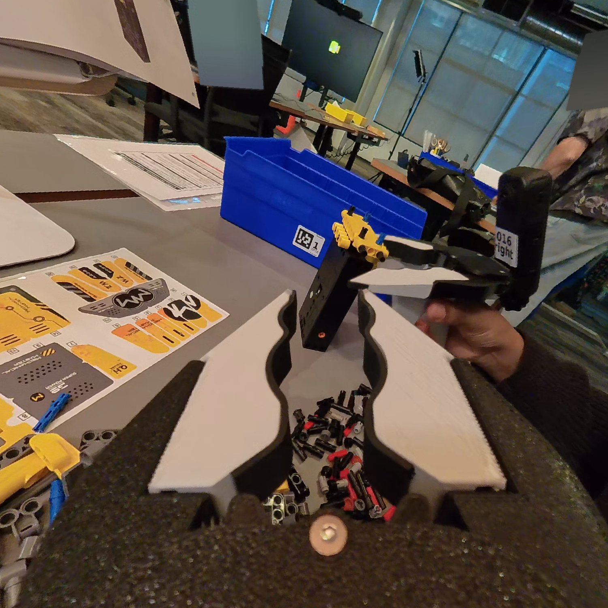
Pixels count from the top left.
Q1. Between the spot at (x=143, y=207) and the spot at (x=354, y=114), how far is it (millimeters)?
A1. Roughly 4336 millimeters

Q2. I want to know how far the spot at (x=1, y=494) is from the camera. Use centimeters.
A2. Roughly 15 centimeters

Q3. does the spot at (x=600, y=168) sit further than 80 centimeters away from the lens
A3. Yes

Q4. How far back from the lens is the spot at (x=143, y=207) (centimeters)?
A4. Roughly 43 centimeters

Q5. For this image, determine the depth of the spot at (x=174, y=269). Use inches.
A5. Roughly 14 inches

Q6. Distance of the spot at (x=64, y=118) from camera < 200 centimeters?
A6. No

